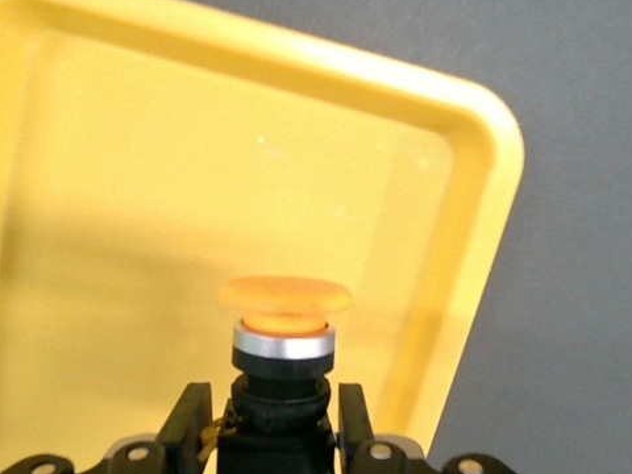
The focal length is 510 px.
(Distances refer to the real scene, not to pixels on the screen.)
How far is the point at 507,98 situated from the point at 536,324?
124 mm

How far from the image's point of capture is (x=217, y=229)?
0.854 ft

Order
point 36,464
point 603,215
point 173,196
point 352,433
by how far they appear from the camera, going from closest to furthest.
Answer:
point 36,464 → point 352,433 → point 173,196 → point 603,215

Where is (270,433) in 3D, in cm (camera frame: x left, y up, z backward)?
(1.2, -5.1, -13.2)

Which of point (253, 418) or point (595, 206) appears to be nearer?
point (253, 418)

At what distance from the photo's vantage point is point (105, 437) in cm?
27.8

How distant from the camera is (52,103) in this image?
24.3 cm

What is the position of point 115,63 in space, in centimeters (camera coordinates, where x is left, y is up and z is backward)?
(9.7, 8.4, -24.3)

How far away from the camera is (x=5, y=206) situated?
248mm

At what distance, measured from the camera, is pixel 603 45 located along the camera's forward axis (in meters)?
0.259

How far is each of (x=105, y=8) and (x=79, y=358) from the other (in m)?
0.176

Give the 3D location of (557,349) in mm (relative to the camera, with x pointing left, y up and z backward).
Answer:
(-135, -63, -288)

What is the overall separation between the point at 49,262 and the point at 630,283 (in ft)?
1.021

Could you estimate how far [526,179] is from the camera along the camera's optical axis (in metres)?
0.269

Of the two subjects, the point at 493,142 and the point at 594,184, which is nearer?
the point at 493,142

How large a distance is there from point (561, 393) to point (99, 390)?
0.850ft

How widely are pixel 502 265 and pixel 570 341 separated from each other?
6.2 centimetres

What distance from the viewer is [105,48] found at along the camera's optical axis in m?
0.241

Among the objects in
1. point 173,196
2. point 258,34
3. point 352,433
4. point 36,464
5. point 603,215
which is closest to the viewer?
point 36,464

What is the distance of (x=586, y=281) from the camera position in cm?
28.2

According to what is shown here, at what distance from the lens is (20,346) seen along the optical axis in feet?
0.867

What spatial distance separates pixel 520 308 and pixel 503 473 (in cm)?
18.9

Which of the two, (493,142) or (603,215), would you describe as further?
(603,215)
